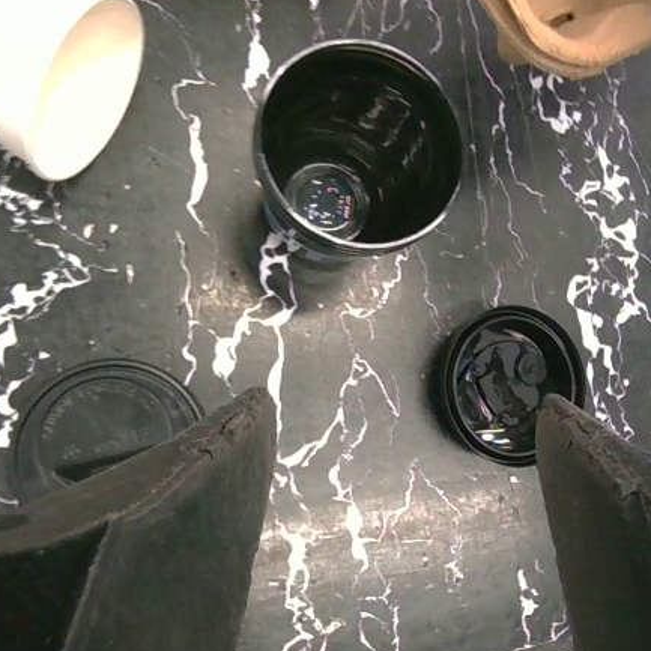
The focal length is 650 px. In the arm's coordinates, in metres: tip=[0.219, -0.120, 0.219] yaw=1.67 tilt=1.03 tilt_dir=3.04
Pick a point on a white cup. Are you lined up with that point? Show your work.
White cup: at (11, 42)
Where the gripper would land if lowered straight down: (282, 404)
Error right in the image ≈ -0.118 m
Error up in the image ≈ 0.137 m
Image right, in the arm's axes = (cos(yaw), sin(yaw)) = (cos(1.67), sin(1.67)) = (-0.099, 0.995)
Image up, in the arm's axes = (-sin(yaw), cos(yaw)) = (-0.995, -0.099)
Move = error right × image right + error up × image up = -0.118 × (-0.099, 0.995) + 0.137 × (-0.995, -0.099) = (-0.125, -0.131) m
Goal = tip + move = (0.219, -0.120) + (-0.125, -0.131) = (0.094, -0.251) m
Distance to move = √((-0.125)² + (-0.131)²) = 0.181 m
Lined up (within 0.02 m)? 0.181 ≥ 0.02, so no
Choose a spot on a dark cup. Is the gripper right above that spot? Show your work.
Dark cup: at (357, 133)
Where the gripper would land if lowered straight down: (282, 404)
Error right in the image ≈ 0.026 m
Error up in the image ≈ 0.133 m
Image right, in the arm's axes = (cos(yaw), sin(yaw)) = (cos(1.67), sin(1.67)) = (-0.099, 0.995)
Image up, in the arm's axes = (-sin(yaw), cos(yaw)) = (-0.995, -0.099)
Move = error right × image right + error up × image up = 0.026 × (-0.099, 0.995) + 0.133 × (-0.995, -0.099) = (-0.135, 0.013) m
Goal = tip + move = (0.219, -0.120) + (-0.135, 0.013) = (0.084, -0.107) m
Distance to move = √((-0.135)² + 0.013²) = 0.136 m
Lined up (within 0.02 m)? 0.136 ≥ 0.02, so no
